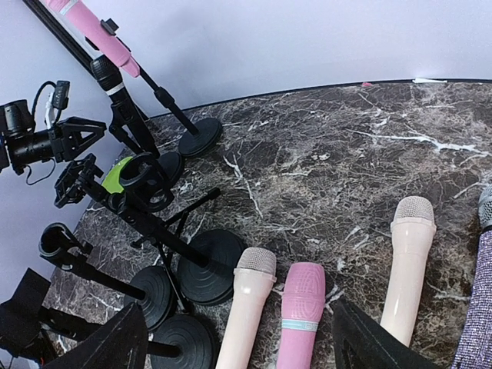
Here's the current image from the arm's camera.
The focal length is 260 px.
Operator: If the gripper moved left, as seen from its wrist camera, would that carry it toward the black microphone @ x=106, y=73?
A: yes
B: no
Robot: A: yes
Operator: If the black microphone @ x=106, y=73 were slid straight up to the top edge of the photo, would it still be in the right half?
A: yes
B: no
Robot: B: no
